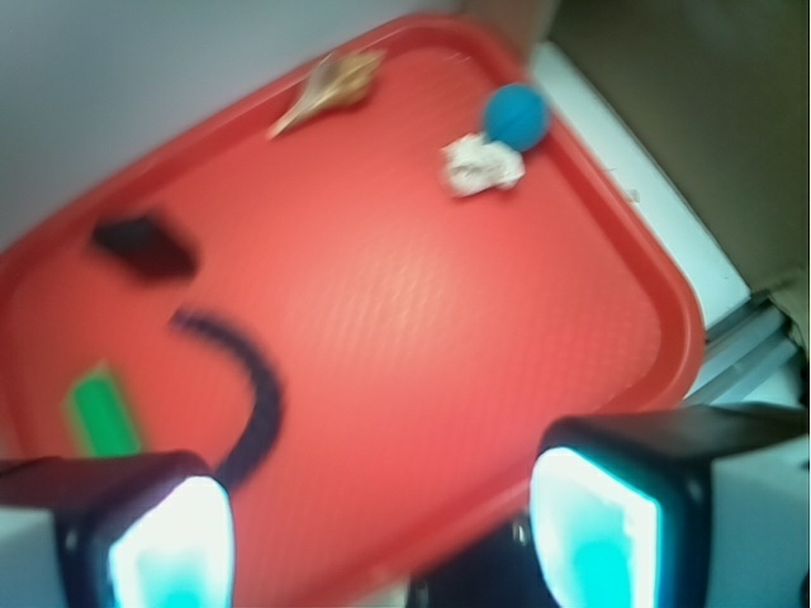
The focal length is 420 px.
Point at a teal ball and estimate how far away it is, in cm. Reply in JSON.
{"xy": [516, 113], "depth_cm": 23.8}
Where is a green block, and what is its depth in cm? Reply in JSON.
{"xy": [105, 431], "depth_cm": 23.9}
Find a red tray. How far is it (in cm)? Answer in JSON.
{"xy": [432, 323], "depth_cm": 24.9}
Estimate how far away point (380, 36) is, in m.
0.282
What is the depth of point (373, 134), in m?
0.279
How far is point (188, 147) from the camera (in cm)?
27.6
